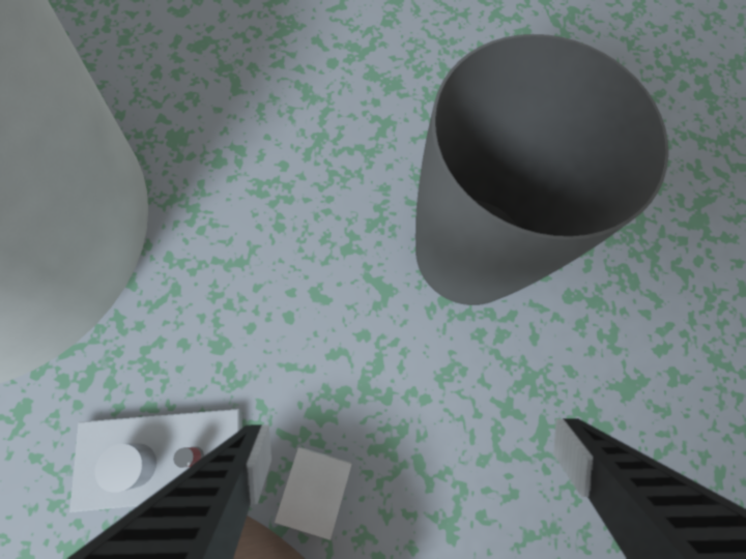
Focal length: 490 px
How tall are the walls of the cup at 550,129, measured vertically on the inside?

roughly 110 millimeters

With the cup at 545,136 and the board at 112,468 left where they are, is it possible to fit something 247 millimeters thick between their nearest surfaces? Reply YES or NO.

NO

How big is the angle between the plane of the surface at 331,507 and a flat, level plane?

roughly 0°

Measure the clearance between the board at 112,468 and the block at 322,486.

roughly 20 millimeters

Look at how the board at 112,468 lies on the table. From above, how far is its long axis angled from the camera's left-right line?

roughly 5°

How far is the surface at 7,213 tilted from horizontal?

roughly 85°

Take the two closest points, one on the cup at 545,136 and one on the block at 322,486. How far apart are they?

roughly 95 millimeters

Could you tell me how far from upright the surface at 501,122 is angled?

roughly 4°

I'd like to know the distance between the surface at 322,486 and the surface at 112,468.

roughly 91 millimeters

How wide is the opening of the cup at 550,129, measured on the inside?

roughly 78 millimeters

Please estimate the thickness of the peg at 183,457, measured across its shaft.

roughly 8 millimeters

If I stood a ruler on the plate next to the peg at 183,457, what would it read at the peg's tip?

roughly 17 millimeters

